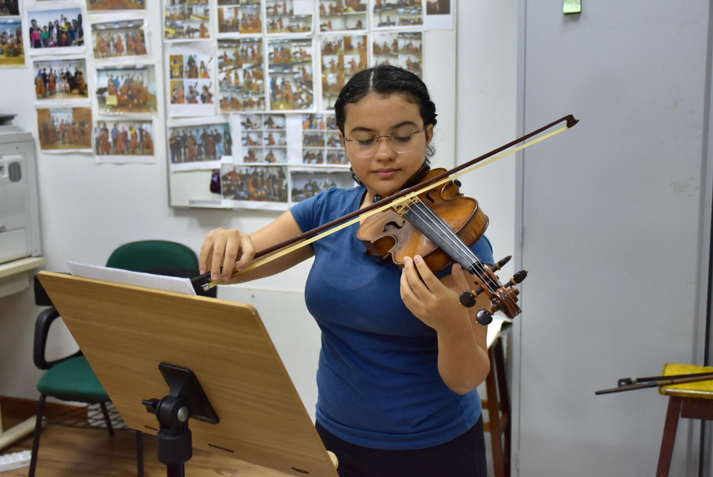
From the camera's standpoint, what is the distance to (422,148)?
45.3 inches

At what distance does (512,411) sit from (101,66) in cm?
224

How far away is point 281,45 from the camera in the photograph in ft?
8.11

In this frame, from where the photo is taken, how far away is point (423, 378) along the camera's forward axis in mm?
1135

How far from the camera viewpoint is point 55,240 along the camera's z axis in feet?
9.73

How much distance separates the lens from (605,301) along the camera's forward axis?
1896mm

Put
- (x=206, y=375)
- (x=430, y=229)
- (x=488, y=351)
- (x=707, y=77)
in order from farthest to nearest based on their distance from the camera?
(x=488, y=351), (x=707, y=77), (x=430, y=229), (x=206, y=375)

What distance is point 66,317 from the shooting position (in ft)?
3.08

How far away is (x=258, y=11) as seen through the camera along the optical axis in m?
2.48

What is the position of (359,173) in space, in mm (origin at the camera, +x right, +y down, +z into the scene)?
(7, -123, 1159)

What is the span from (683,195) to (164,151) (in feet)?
6.68

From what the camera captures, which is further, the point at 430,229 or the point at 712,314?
the point at 712,314

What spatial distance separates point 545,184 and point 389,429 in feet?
3.51

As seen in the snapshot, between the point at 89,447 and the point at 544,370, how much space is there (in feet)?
6.65

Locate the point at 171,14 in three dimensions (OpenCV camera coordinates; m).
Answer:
(-0.78, -0.94, 2.58)

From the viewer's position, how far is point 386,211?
122cm

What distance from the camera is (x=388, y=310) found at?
1106 mm

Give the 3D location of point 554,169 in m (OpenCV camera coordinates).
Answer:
(0.61, -0.21, 1.89)

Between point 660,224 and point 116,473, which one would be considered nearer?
point 660,224

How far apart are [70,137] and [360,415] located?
2293 mm

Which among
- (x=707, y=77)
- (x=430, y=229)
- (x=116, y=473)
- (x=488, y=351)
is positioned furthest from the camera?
(x=116, y=473)

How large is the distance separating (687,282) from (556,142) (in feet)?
1.83

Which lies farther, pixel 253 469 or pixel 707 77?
pixel 253 469
